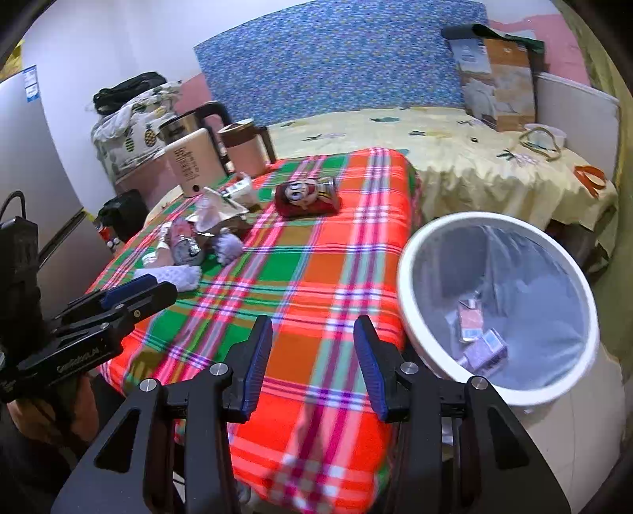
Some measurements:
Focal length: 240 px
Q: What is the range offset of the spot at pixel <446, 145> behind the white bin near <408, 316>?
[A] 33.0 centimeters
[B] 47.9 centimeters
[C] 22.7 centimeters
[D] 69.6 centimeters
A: B
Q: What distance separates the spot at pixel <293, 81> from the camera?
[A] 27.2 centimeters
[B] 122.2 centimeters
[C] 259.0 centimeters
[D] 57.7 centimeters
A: B
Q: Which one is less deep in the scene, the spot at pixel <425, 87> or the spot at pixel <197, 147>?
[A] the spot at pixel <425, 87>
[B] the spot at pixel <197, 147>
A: B
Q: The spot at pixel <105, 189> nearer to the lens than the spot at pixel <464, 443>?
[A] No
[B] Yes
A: A
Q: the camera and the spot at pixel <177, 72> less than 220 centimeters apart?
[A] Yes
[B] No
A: A
